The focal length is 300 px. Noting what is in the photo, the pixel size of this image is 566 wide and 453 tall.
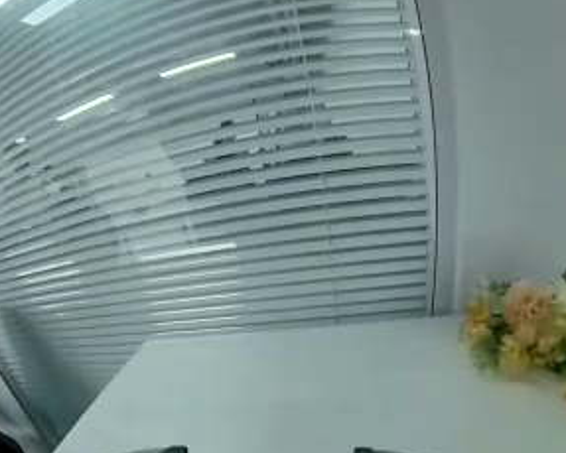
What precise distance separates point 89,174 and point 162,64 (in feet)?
0.702

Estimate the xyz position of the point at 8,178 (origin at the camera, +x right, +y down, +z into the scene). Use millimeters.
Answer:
(-528, -125, 467)

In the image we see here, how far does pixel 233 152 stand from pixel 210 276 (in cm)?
20.1

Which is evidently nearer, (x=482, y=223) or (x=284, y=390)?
(x=284, y=390)

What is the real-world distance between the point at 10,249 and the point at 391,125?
75.2cm

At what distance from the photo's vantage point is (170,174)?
45.4 centimetres

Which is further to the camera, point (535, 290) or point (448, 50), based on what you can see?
point (448, 50)

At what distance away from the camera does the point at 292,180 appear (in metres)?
0.445

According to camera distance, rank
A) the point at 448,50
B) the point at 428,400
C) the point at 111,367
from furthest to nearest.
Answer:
the point at 111,367
the point at 448,50
the point at 428,400

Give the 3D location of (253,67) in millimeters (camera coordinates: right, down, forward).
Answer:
(-40, -228, 419)

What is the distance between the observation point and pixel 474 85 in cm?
39.6

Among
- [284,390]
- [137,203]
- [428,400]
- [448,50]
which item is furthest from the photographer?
[137,203]

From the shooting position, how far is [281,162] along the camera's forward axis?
0.443m

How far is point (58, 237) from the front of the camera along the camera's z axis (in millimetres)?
488

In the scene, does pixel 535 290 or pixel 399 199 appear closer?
pixel 535 290

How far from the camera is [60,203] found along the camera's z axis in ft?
1.555

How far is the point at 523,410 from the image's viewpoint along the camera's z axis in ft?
0.705

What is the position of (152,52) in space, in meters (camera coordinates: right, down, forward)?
(-0.188, -0.271, 0.417)

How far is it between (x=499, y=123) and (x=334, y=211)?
0.286m

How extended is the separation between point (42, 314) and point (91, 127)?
424 mm

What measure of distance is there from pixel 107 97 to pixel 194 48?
0.511 feet

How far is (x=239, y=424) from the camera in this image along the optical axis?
270 millimetres

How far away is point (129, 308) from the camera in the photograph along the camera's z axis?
0.506m
